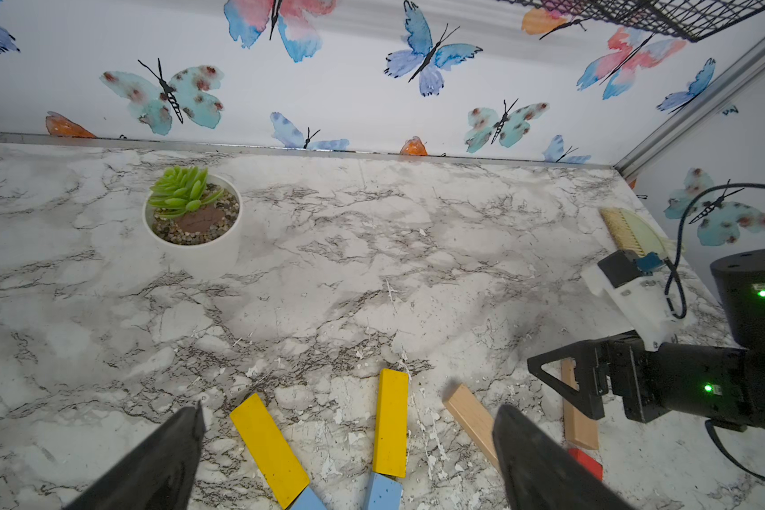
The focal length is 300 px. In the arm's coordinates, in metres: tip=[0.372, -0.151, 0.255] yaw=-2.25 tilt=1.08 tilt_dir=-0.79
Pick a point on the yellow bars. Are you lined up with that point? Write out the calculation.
Yellow bars: pixel (268, 449)
Going straight down, the gripper lands at: (290, 449)
Gap right in the picture ≈ -0.019 m
Gap up in the picture ≈ 0.000 m
Picture right, in the arm's axes = (cos(yaw), sin(yaw)) = (cos(-2.25), sin(-2.25)) = (-0.628, -0.778)
Picture up, in the arm's axes = (-sin(yaw), cos(yaw)) = (0.778, -0.628)
Move = gap right × picture right + gap up × picture up = -0.019 × (-0.628, -0.778) + 0.000 × (0.778, -0.628) = (0.012, 0.015) m
New position = tip + move = (0.372, -0.151) + (0.012, 0.015) = (0.384, -0.136) m
Length of the move = √(0.012² + 0.015²) = 0.019 m
Lined up (within 0.02 m)? 0.019 < 0.02, so yes
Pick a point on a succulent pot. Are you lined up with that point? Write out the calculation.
Succulent pot: pixel (193, 215)
Going straight down, the gripper lands at: (290, 449)
Gap right in the picture ≈ -0.118 m
Gap up in the picture ≈ 0.180 m
Picture right, in the arm's axes = (cos(yaw), sin(yaw)) = (cos(-2.25), sin(-2.25)) = (-0.628, -0.778)
Picture up, in the arm's axes = (-sin(yaw), cos(yaw)) = (0.778, -0.628)
Move = gap right × picture right + gap up × picture up = -0.118 × (-0.628, -0.778) + 0.180 × (0.778, -0.628) = (0.214, -0.021) m
New position = tip + move = (0.372, -0.151) + (0.214, -0.021) = (0.586, -0.172) m
Length of the move = √(0.214² + (-0.021)²) = 0.215 m
Lined up (within 0.02 m)? 0.215 ≥ 0.02, so no
